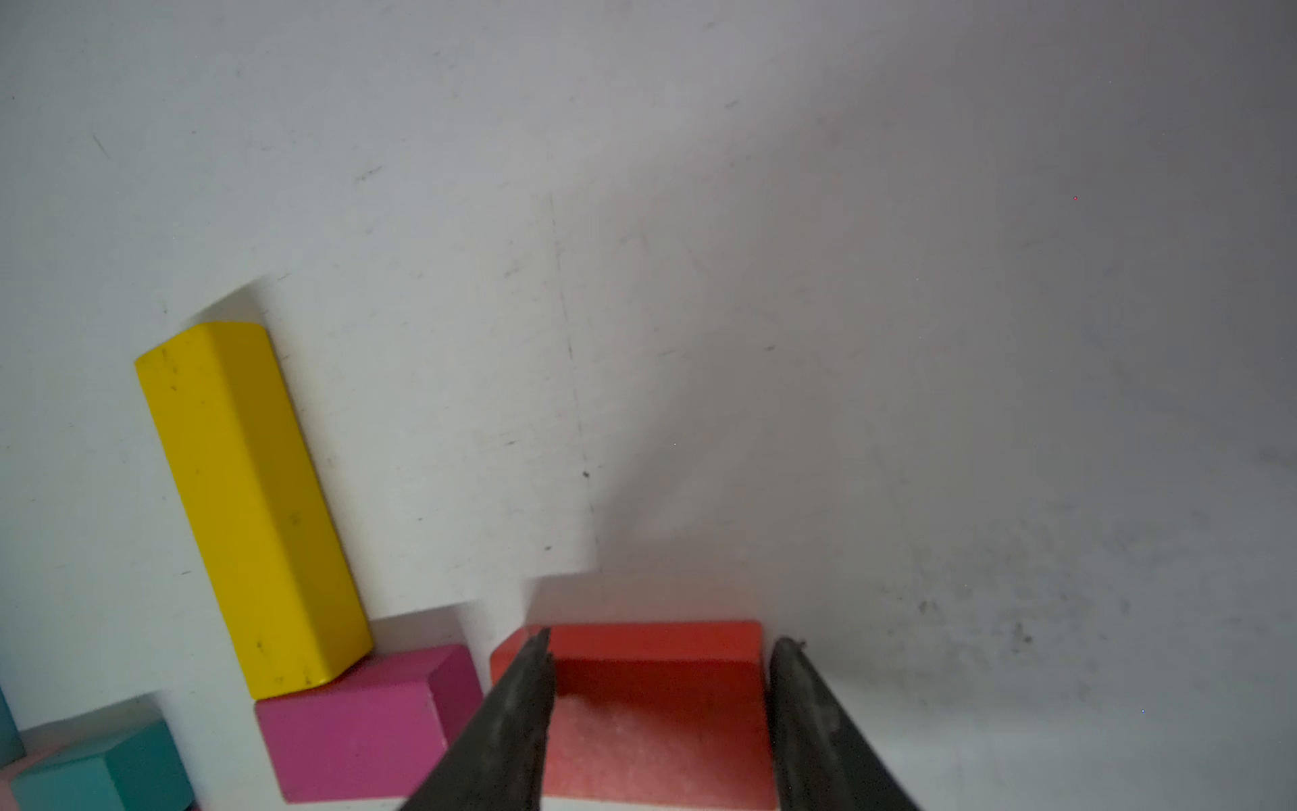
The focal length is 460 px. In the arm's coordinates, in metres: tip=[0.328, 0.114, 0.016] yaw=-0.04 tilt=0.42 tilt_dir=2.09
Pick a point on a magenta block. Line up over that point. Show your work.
Magenta block: at (358, 736)
Where the gripper would land: (671, 667)
Offset right in the picture ≈ -0.080 m
Offset up in the picture ≈ -0.030 m
Picture right, in the arm's axes = (cos(yaw), sin(yaw)) = (cos(-0.04), sin(-0.04)) = (0.999, -0.040)
Picture up, in the arm's axes = (-sin(yaw), cos(yaw)) = (0.040, 0.999)
Move = offset right × picture right + offset up × picture up = -0.080 × (0.999, -0.040) + (-0.030) × (0.040, 0.999) = (-0.081, -0.027) m
Target = tip + move = (0.328, 0.114) + (-0.081, -0.027) = (0.247, 0.087) m
Length of the move = √((-0.081)² + (-0.027)²) = 0.085 m
Lined up to begin with (within 0.02 m)? 0.085 ≥ 0.02, so no
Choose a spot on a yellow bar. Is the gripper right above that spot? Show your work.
Yellow bar: at (209, 378)
Where the gripper would land: (671, 667)
Offset right in the picture ≈ -0.116 m
Offset up in the picture ≈ 0.053 m
Picture right, in the arm's axes = (cos(yaw), sin(yaw)) = (cos(-0.04), sin(-0.04)) = (0.999, -0.040)
Picture up, in the arm's axes = (-sin(yaw), cos(yaw)) = (0.040, 0.999)
Move = offset right × picture right + offset up × picture up = -0.116 × (0.999, -0.040) + 0.053 × (0.040, 0.999) = (-0.114, 0.058) m
Target = tip + move = (0.328, 0.114) + (-0.114, 0.058) = (0.214, 0.172) m
Length of the move = √((-0.114)² + 0.058²) = 0.128 m
Lined up (within 0.02 m)? 0.128 ≥ 0.02, so no
